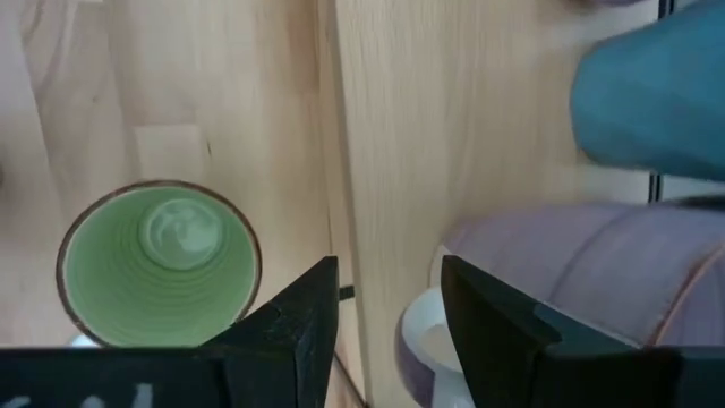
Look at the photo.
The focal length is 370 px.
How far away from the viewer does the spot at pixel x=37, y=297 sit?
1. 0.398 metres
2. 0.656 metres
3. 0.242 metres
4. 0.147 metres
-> 3.
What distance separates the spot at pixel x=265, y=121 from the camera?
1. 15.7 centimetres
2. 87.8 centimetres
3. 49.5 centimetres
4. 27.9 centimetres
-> 4.
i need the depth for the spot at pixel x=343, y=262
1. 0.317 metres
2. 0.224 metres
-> 1.
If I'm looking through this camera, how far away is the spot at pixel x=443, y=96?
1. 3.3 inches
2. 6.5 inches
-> 2.
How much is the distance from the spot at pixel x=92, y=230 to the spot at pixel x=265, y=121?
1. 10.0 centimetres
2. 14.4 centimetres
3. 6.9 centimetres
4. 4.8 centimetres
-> 2.
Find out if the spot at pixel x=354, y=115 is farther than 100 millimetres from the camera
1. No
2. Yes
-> 2.
